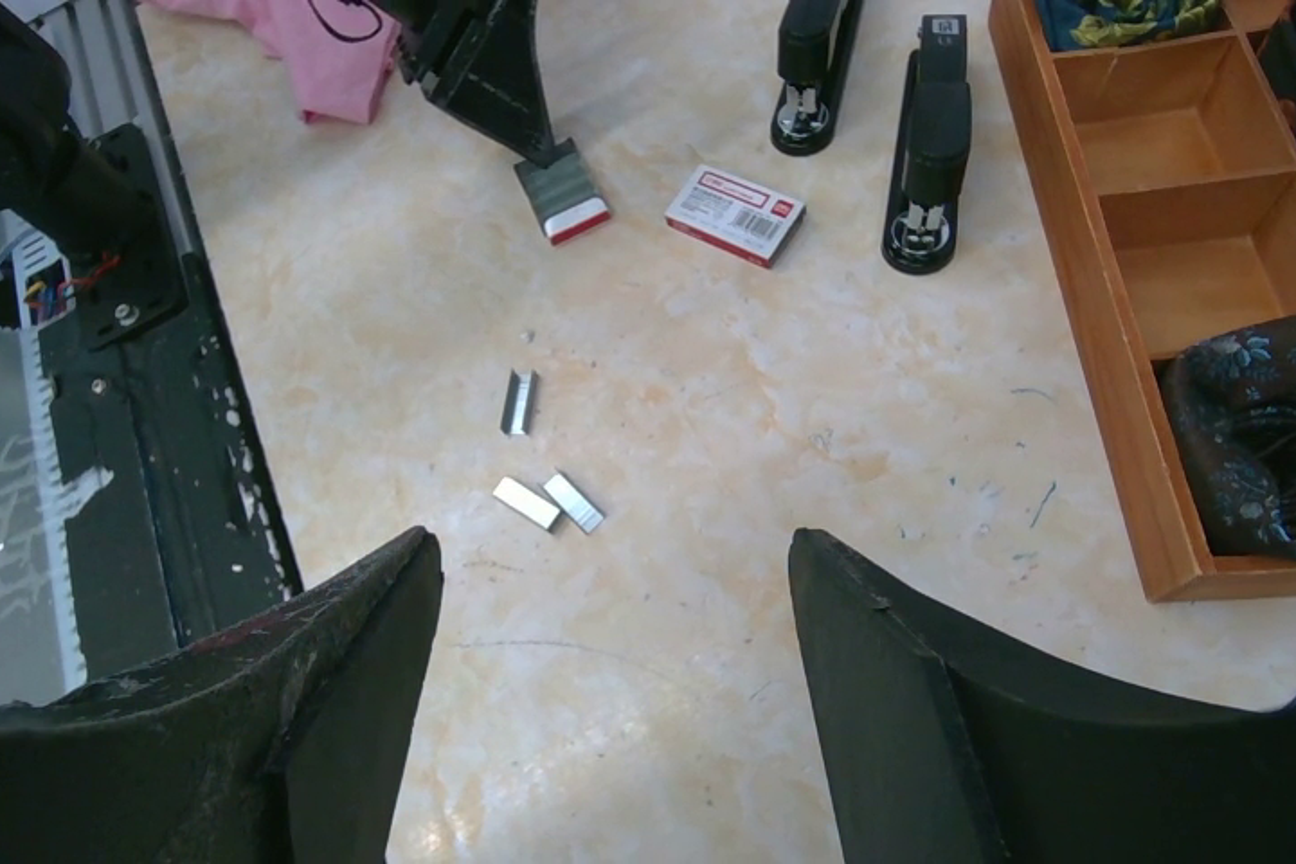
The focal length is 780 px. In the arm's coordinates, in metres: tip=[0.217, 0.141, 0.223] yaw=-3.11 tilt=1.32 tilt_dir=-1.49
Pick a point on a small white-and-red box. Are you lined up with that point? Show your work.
Small white-and-red box: pixel (742, 216)
Going straight down, the gripper lands at: (717, 694)
Gap right in the image: about 0.026 m
Gap up in the image: about 0.245 m
Image right, in the arm's axes = (cos(yaw), sin(yaw)) = (cos(-3.11), sin(-3.11)) = (-1.000, -0.032)
Image up, in the arm's axes = (-sin(yaw), cos(yaw)) = (0.032, -1.000)
Move = gap right * image right + gap up * image up = 0.026 * (-1.000, -0.032) + 0.245 * (0.032, -1.000) = (-0.018, -0.246) m
Goal = tip + move = (0.217, 0.141) + (-0.018, -0.246) = (0.199, -0.105) m
Length of the move = sqrt((-0.018)^2 + (-0.246)^2) = 0.247 m
Lined up (within 0.02 m)? 0.247 >= 0.02, so no
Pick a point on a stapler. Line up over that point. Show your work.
Stapler: pixel (816, 35)
Going straight down, the gripper lands at: (717, 694)
Gap right in the image: about 0.071 m
Gap up in the image: about 0.306 m
Image right, in the arm's axes = (cos(yaw), sin(yaw)) = (cos(-3.11), sin(-3.11)) = (-1.000, -0.032)
Image up, in the arm's axes = (-sin(yaw), cos(yaw)) = (0.032, -1.000)
Move = gap right * image right + gap up * image up = 0.071 * (-1.000, -0.032) + 0.306 * (0.032, -1.000) = (-0.061, -0.308) m
Goal = tip + move = (0.217, 0.141) + (-0.061, -0.308) = (0.156, -0.167) m
Length of the move = sqrt((-0.061)^2 + (-0.308)^2) = 0.314 m
Lined up before moving (within 0.02 m)? 0.314 >= 0.02, so no
